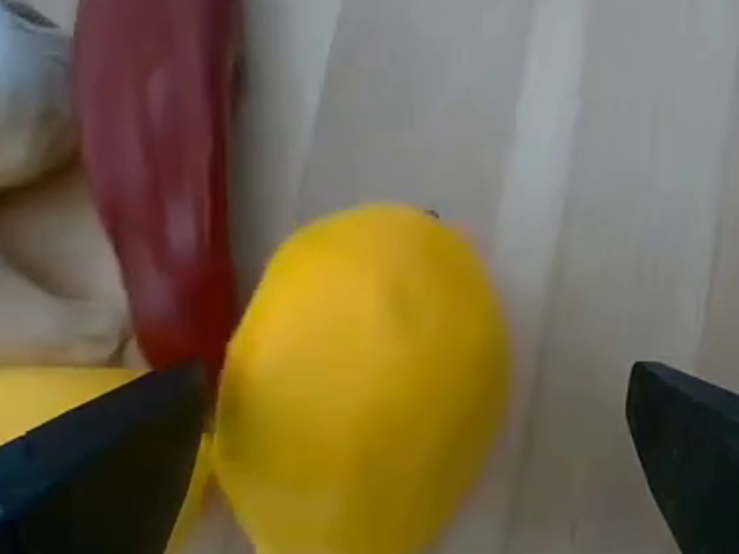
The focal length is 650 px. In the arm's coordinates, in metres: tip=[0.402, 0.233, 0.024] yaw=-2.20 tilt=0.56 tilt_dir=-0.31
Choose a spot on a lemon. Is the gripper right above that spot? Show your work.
Lemon: pixel (360, 386)
Where the gripper would land: (424, 384)
Gap right in the image: about -0.009 m
Gap up in the image: about 0.000 m
Image right, in the arm's axes = (cos(yaw), sin(yaw)) = (cos(-2.20), sin(-2.20)) = (-0.589, -0.808)
Image up, in the arm's axes = (-sin(yaw), cos(yaw)) = (0.808, -0.589)
Move = gap right * image right + gap up * image up = -0.009 * (-0.589, -0.808) + 0.000 * (0.808, -0.589) = (0.005, 0.007) m
Target = tip + move = (0.402, 0.233) + (0.005, 0.007) = (0.407, 0.240) m
Distance to move = sqrt(0.005^2 + 0.007^2) = 0.009 m
Lined up (within 0.02 m)? 0.009 < 0.02, so yes
